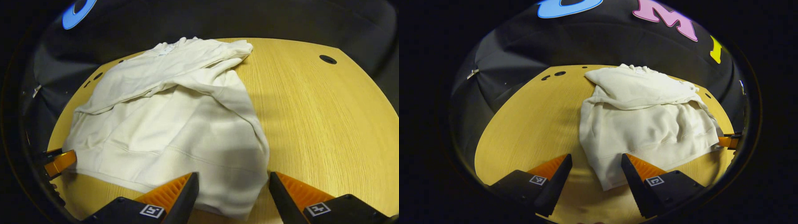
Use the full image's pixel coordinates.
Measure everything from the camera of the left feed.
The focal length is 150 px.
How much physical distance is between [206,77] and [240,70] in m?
0.101

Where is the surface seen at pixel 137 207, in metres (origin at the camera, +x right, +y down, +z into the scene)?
(-0.049, 0.072, 0.071)

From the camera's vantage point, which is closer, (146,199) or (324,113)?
(146,199)

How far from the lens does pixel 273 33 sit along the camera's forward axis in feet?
1.184

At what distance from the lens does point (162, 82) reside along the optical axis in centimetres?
23.2

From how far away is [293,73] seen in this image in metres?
0.251

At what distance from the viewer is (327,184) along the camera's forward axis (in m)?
0.099

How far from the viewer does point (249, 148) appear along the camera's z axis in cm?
15.1

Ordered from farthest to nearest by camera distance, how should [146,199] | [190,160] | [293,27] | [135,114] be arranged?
[293,27] → [135,114] → [190,160] → [146,199]

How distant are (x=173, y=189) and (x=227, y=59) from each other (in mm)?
268

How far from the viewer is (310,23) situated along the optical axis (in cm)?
26.5

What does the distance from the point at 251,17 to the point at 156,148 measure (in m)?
0.453

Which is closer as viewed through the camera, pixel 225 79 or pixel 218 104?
pixel 218 104

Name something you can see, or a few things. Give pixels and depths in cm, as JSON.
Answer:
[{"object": "round wooden table", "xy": [337, 130], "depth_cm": 14.1}]

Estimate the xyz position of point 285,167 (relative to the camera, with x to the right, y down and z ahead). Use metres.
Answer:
(0.100, 0.076, 0.136)

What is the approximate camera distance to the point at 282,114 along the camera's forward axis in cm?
18.8

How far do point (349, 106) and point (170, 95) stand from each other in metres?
0.344

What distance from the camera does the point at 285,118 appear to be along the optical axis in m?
0.182
